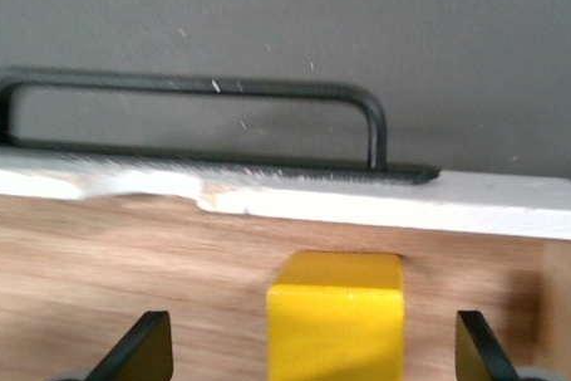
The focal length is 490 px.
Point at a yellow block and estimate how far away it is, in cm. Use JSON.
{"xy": [336, 311], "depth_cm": 16.5}
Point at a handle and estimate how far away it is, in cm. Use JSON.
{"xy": [10, 79], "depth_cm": 18.9}
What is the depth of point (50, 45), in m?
0.334
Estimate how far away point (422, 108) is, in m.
0.319
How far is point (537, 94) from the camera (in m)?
0.312
